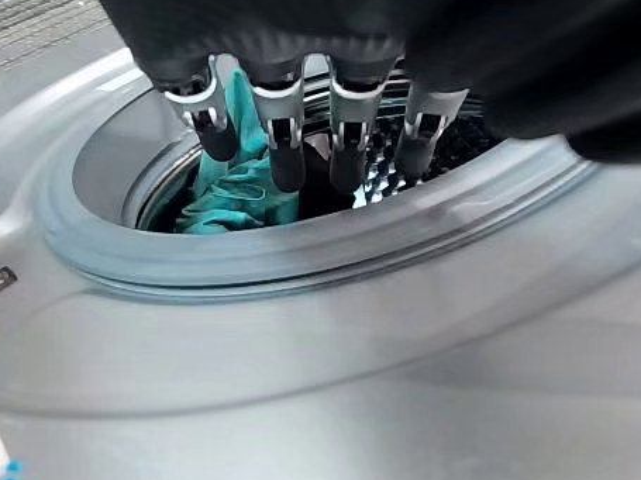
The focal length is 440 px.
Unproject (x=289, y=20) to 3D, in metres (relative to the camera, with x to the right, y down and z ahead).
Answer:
(-0.005, -0.036, 0.073)

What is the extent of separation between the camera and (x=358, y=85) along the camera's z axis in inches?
4.84

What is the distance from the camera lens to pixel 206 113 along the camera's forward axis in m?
0.148

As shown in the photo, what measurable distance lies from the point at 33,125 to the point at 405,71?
12.97 inches

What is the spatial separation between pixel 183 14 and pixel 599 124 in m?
0.069

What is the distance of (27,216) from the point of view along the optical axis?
243 mm

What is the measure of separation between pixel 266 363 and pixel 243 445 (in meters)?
0.026

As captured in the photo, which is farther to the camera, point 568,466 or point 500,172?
point 500,172

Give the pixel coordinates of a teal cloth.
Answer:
(231,179)

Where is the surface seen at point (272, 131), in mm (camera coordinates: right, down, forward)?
(-17, -37, 154)

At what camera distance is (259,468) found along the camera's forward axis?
118 millimetres

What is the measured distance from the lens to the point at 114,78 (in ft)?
1.170

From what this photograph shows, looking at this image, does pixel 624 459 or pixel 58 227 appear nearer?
pixel 624 459

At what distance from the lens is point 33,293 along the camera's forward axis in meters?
0.195

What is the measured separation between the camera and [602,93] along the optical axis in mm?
59

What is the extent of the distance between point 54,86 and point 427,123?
0.333m

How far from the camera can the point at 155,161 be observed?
0.320 meters

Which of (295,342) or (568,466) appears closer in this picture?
(568,466)
